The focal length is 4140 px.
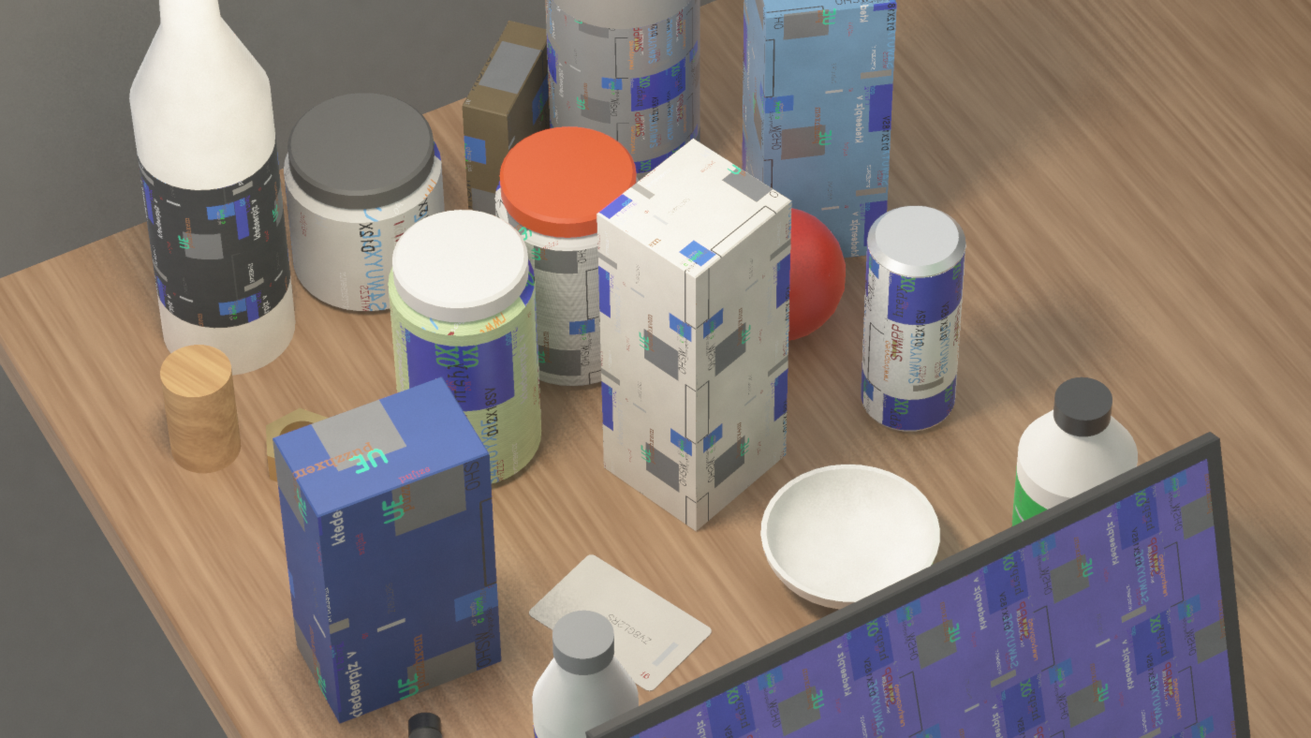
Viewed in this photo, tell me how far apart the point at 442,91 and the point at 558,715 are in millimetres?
757

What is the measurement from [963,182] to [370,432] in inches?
19.78

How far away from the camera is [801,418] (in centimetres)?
232.5

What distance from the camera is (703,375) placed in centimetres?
218.1

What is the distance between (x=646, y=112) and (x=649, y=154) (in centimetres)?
3.4

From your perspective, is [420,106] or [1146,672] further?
[420,106]

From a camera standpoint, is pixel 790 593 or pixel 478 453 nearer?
pixel 478 453

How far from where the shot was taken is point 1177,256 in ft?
7.89

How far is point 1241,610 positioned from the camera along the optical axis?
222.9cm

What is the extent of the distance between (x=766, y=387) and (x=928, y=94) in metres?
0.33

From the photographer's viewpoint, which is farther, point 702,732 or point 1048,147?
point 1048,147

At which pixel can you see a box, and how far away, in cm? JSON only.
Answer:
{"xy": [821, 108], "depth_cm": 231.3}

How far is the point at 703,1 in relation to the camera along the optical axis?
9.062 ft

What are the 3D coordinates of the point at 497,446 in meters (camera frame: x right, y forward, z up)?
(-0.086, 2.265, -0.042)

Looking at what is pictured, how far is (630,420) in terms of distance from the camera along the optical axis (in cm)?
225.0

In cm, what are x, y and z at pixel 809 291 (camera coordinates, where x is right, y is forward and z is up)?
(8.6, 231.7, 4.3)

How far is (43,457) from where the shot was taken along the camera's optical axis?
2.73 meters

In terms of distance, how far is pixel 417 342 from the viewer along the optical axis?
220.9 centimetres
